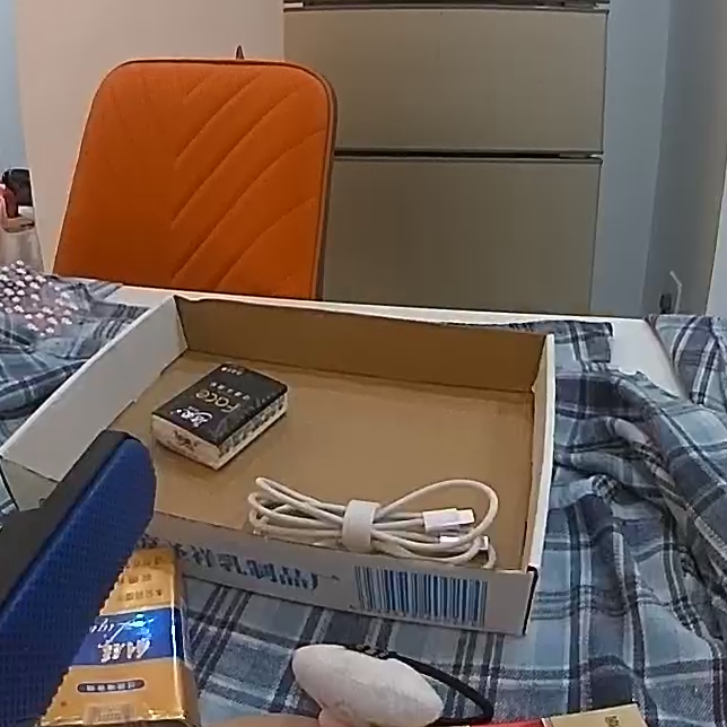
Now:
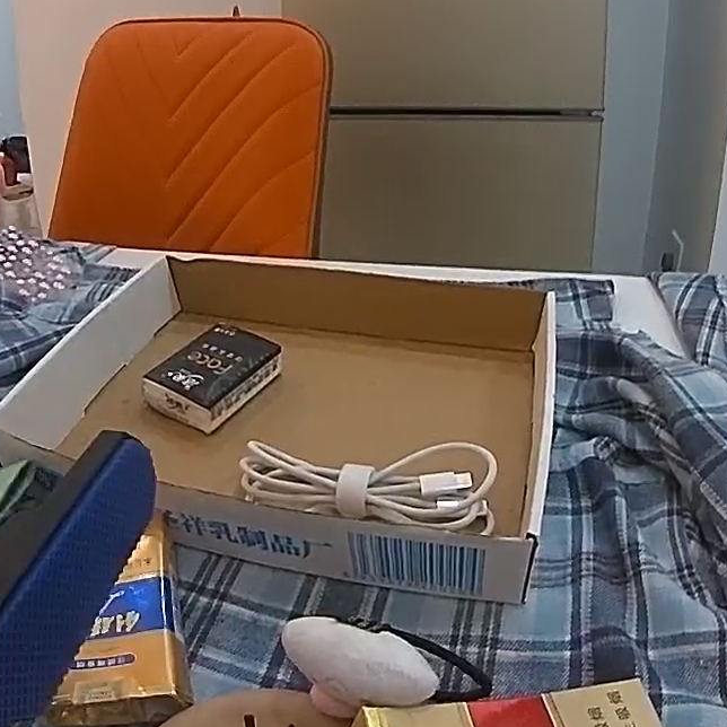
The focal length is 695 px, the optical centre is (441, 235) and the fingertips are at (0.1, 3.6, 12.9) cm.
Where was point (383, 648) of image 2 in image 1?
[389, 673]
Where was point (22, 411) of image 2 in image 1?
[32, 444]
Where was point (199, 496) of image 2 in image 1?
[208, 529]
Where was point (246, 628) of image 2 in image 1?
[255, 657]
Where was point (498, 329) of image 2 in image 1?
[499, 370]
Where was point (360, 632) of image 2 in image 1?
[368, 659]
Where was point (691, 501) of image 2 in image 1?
[686, 536]
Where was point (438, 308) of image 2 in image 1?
[441, 350]
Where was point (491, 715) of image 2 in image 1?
out of view
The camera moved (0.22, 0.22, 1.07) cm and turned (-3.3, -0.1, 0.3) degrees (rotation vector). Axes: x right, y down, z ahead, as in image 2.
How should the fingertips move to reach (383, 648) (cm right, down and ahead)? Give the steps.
Same point in image 1: (389, 673)
Lens distortion: too large to triangulate
Depth by eye ~ 16.2 cm
Right of the camera ~ -1.6 cm
Down from the camera ~ 11.0 cm
Offset = (right, down, depth) - fingertips = (-1.6, 11.0, 16.2) - (0.1, 3.6, 12.9) = (-1.7, 7.4, 3.3) cm
Between the fingers? no
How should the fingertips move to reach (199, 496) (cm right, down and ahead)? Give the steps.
Same point in image 1: (208, 529)
Lens distortion: significant, but it mostly cancels in the depth
With the camera's turn undone = (208, 529) rotated by (3.3, 0.1, -0.3) degrees = (216, 484)
Shift in x = 216 - 199 = 17 px
Pixels from centre = 216 - 441 = -225 px
Depth = (focal length * move right - pixels from centre * move ahead) / shift = (695 * 0.22 - (-225) * 1.07) / 17 = (152.9 - (-240.75)) / 17 = 393.65 / 17 = 23.2 cm
Right of the camera ~ -8.9 cm
Down from the camera ~ 9.6 cm
Offset = (right, down, depth) - fingertips = (-8.9, 9.6, 23.2) - (0.1, 3.6, 12.9) = (-9.0, 6.0, 10.3) cm
Between the fingers? no
